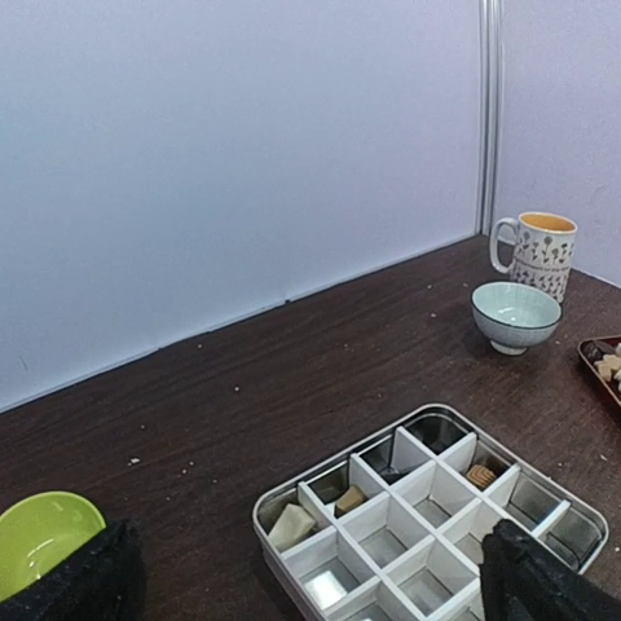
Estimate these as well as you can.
1. From the camera's view, does the gripper sit left or right of the tray at (362, 555)?
left
2. Would the gripper be moving toward the green bowl at (48, 524) if it shifted to the right?
Nope
